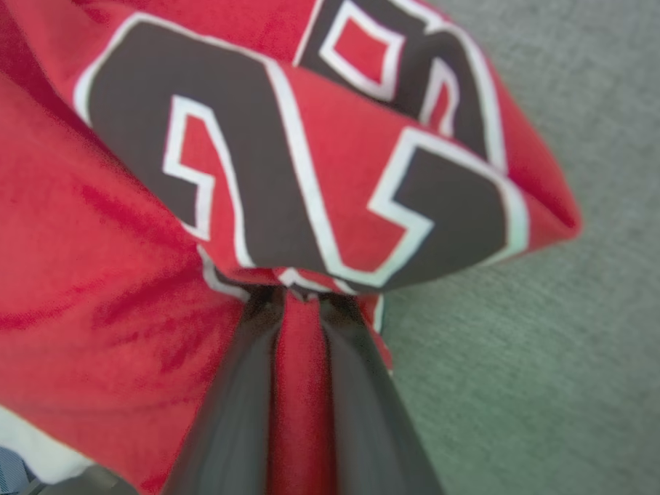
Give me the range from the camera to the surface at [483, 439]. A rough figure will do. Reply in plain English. The surface at [483, 439] appears at a camera distance of 9 cm.
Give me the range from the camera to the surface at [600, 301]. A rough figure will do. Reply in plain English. The surface at [600, 301] appears at a camera distance of 8 cm.
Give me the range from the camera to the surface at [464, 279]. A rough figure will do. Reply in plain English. The surface at [464, 279] appears at a camera distance of 9 cm.
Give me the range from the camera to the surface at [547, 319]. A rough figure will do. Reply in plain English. The surface at [547, 319] appears at a camera distance of 9 cm.
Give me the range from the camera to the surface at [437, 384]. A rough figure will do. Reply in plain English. The surface at [437, 384] appears at a camera distance of 9 cm.
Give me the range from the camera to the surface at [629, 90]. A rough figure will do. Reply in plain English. The surface at [629, 90] appears at a camera distance of 8 cm.
